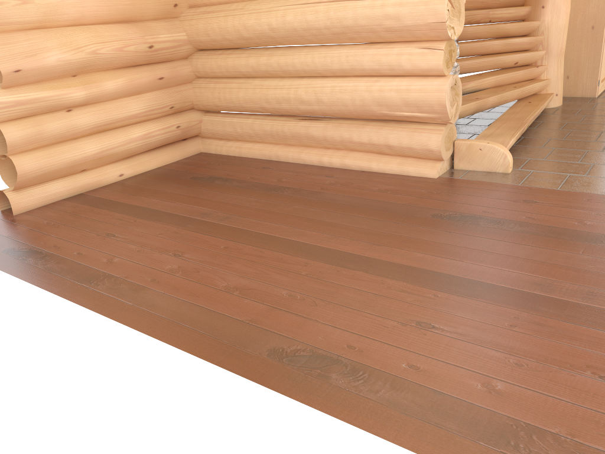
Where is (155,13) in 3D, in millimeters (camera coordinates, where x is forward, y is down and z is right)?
(5683, -2317, -1592)

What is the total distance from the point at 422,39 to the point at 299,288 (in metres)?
2.63

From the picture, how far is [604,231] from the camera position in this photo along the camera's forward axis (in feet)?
11.3

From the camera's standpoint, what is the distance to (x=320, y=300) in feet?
9.65

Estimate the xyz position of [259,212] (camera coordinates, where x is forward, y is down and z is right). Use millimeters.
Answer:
(4332, -120, -359)

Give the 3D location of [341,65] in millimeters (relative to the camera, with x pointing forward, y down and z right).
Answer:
(4952, -1527, 366)

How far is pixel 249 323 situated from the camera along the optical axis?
2792 mm

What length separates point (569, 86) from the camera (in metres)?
7.59

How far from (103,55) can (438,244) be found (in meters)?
3.77

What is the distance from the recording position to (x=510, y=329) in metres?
2.53

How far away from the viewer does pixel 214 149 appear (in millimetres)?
6329

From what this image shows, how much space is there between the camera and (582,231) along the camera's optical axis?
347cm

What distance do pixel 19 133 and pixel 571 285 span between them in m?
4.56

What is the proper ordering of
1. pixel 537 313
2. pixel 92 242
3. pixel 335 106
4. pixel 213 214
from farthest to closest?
pixel 335 106 → pixel 213 214 → pixel 92 242 → pixel 537 313

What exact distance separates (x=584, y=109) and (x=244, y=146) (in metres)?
4.44

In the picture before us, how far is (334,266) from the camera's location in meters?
3.31

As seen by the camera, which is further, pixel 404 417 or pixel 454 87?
pixel 454 87

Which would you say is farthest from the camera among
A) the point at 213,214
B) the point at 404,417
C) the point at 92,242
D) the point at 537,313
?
the point at 213,214

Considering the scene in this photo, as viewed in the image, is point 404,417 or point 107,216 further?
point 107,216

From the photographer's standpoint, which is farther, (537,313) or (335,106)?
(335,106)

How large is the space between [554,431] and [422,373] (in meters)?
0.56

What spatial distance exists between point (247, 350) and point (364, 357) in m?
0.57

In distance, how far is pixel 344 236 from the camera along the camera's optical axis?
3.73 metres
